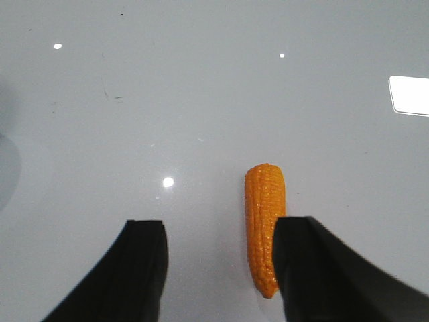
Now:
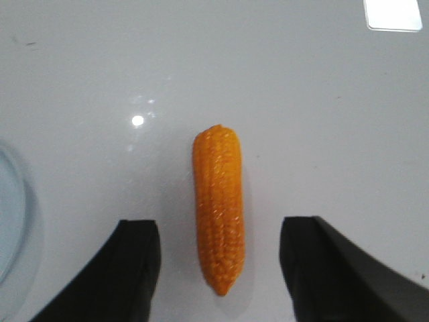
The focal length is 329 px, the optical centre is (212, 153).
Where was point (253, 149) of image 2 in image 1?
[294, 186]
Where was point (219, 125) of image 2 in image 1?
[267, 163]
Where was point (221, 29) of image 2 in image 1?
[267, 94]
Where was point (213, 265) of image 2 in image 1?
[263, 269]
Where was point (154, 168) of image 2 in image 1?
[212, 195]
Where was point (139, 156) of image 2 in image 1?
[200, 185]
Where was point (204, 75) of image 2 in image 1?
[254, 127]
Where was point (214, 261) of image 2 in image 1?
[264, 266]
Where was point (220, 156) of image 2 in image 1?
[268, 185]
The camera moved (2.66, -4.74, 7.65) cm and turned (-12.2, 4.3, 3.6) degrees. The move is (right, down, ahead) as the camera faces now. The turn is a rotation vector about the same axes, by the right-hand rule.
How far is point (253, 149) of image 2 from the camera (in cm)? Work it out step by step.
In image 1: (294, 186)
Lens distortion: small
Without the rotation = (294, 186) rotated by (12.2, -4.3, -3.6) degrees = (268, 111)
Disparity in y = 111 − 149 = -38 px
Pixels from centre = 111 − 153 = -42 px
Depth = (focal length × move down − pixels from centre × move ahead) / disparity = (329 × (-4.74) − (-42) × 7.65) / (-38) = (-1559.46 − (-321.3)) / (-38) = -1238.16 / (-38) = 32.6 cm
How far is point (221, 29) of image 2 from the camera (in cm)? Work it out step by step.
In image 1: (267, 94)
Lens distortion: small
Without the rotation = (267, 94) rotated by (12.2, -4.3, -3.6) degrees = (238, 16)
Disparity in x = 238 − 221 = 17 px
Pixels from centre = 238 − 212 = 26 px
Depth = (focal length × move right − pixels from centre × move ahead) / disparity = (329 × 2.66 − 26 × 7.65) / 17 = (875.14 − 198.9) / 17 = 676.24 / 17 = 39.8 cm
